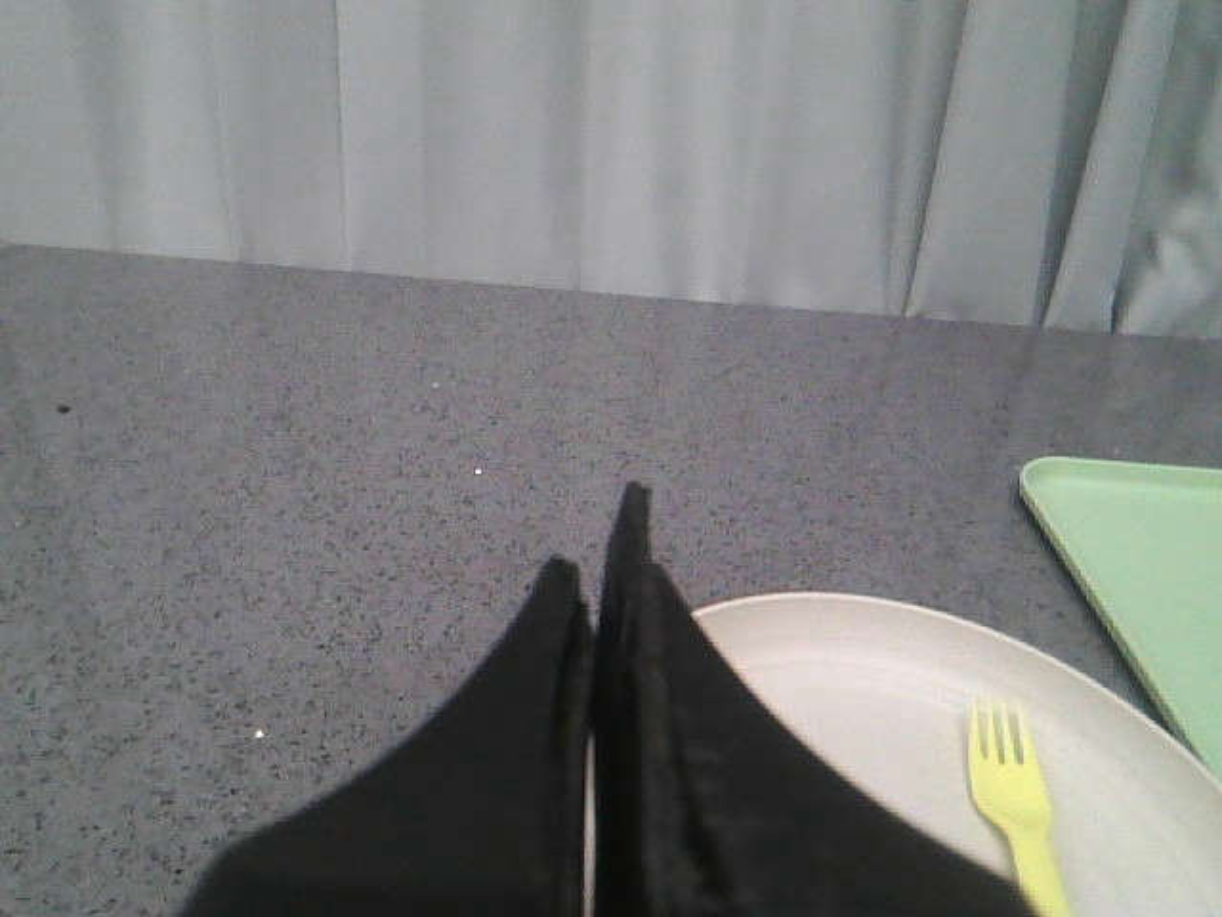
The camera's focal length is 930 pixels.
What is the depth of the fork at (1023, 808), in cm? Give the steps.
Physical span ≈ 2.3 cm
Endpoints: (986, 819), (1050, 801)
Apparent span = √((1050 - 986)² + (819 - 801)²) = 66 px
Depth = focal length · physical span / apparent span = 930 · 2.3 / 66 = 32.4 cm
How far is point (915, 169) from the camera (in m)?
0.686
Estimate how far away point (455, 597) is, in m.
0.406
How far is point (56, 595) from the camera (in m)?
0.391
